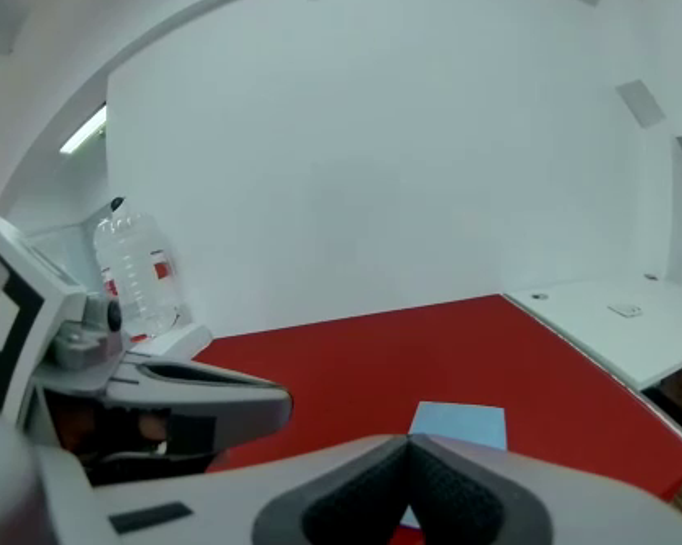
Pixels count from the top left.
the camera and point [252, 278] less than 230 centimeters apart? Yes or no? yes
